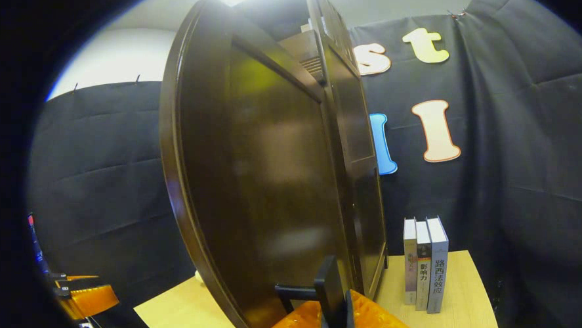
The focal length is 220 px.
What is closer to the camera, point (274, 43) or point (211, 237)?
point (211, 237)

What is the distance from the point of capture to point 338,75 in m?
0.359

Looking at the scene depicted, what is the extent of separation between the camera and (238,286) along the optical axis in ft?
0.326

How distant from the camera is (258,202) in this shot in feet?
0.448

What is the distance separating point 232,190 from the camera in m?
0.118

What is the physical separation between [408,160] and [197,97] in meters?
0.828

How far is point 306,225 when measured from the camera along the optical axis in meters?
0.184

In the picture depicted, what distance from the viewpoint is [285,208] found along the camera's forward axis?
0.162 metres

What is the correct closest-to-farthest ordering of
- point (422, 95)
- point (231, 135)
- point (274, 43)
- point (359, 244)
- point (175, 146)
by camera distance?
point (175, 146) → point (231, 135) → point (274, 43) → point (359, 244) → point (422, 95)

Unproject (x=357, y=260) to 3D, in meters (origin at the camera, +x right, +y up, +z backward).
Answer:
(0.100, -0.169, -0.280)

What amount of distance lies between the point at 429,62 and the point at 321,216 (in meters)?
1.013

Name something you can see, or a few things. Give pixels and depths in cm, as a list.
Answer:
- open door (258,179): 14.1 cm
- table (461,324): 21.8 cm

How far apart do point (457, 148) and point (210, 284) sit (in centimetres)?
92.2

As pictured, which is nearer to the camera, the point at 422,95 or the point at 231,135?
the point at 231,135

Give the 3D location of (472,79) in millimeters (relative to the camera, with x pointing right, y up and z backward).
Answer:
(758, 492, -611)

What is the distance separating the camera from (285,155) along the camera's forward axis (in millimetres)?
178

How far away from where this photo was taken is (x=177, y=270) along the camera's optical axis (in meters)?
1.008

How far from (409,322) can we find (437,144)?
744 mm
